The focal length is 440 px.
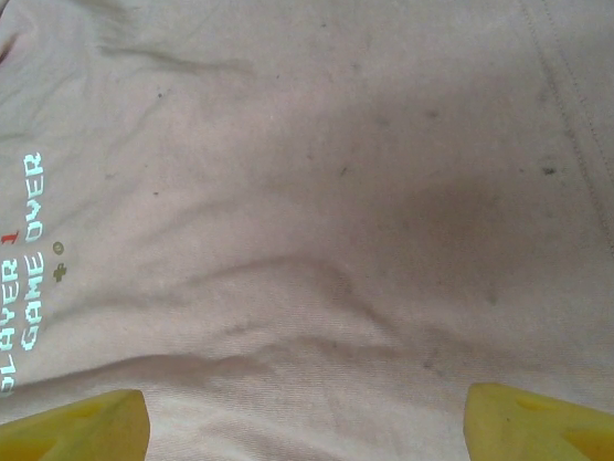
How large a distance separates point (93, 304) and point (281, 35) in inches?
6.51

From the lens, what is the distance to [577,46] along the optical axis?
16.4 cm

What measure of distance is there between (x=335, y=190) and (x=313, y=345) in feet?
0.214

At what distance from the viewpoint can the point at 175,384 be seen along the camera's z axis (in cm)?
19.5

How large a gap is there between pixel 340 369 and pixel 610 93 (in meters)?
0.139

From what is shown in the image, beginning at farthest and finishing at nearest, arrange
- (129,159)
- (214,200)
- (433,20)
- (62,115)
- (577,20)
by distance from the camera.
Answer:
(62,115)
(129,159)
(214,200)
(433,20)
(577,20)

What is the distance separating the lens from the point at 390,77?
0.188 m

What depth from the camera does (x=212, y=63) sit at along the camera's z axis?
0.226 m

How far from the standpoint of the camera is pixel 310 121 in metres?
0.198

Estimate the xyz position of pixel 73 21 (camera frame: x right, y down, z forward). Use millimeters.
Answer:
(-148, -132, 275)

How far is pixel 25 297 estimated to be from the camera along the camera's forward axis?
0.242m

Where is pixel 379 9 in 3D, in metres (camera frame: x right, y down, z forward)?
(0.032, -0.098, 0.197)

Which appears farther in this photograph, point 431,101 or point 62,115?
point 62,115

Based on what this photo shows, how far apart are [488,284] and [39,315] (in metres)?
0.229

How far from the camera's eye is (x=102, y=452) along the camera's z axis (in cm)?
7.2

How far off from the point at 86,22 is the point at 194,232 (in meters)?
0.166

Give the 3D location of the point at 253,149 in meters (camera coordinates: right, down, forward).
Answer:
(-0.025, -0.038, 0.206)

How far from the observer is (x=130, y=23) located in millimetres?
255

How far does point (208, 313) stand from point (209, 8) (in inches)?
6.33

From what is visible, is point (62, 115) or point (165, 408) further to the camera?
point (62, 115)

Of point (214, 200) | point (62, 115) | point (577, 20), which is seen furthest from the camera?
point (62, 115)

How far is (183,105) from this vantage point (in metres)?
0.227

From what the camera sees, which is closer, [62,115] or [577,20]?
[577,20]
